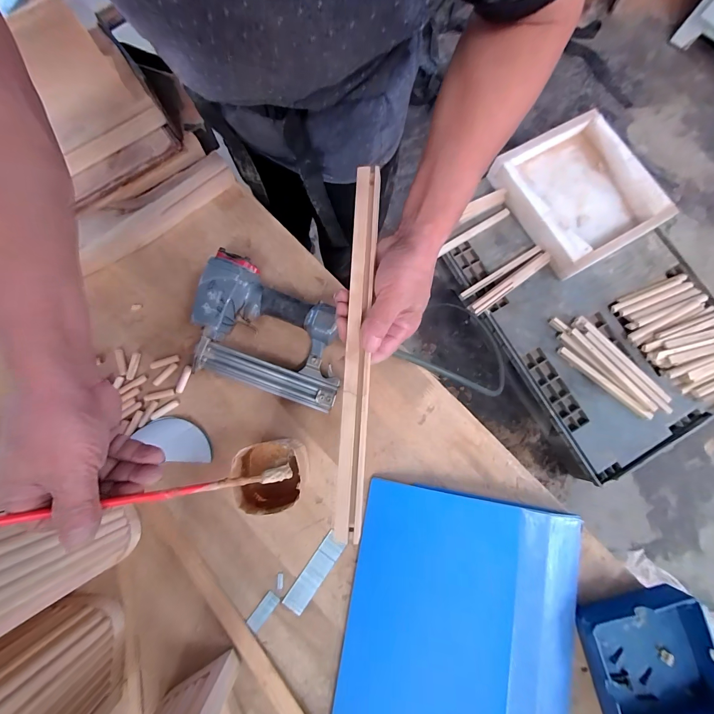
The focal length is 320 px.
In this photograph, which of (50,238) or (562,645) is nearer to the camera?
(50,238)

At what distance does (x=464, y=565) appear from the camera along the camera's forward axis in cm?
41.6

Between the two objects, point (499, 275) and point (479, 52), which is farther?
point (499, 275)

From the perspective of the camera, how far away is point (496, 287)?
1.169 m

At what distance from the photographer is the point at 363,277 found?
32.9 centimetres

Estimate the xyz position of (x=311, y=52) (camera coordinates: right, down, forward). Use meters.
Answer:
(-0.034, -0.225, 0.239)

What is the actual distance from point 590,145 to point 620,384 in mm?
908

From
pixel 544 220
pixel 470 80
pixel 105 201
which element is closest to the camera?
pixel 470 80

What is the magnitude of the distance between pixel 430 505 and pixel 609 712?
0.305 m

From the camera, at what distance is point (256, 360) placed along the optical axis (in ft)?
1.493

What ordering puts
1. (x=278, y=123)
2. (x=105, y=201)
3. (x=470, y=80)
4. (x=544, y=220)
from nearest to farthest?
(x=470, y=80)
(x=278, y=123)
(x=105, y=201)
(x=544, y=220)

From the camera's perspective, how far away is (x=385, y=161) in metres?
0.510

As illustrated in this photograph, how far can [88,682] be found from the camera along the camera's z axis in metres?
0.343

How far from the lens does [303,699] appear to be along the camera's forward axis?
391 mm

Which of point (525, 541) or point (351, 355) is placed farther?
point (525, 541)

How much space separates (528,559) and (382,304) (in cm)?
37.0

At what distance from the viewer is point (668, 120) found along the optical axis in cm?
144.4

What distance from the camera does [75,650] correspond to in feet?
1.101

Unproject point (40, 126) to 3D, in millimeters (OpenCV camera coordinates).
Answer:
(-250, -182, 256)

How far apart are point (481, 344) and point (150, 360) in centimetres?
113.5

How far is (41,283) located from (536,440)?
4.552 feet

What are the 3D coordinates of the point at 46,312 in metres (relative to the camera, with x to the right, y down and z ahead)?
(-0.233, -0.034, 0.244)

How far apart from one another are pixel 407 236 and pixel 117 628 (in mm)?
562
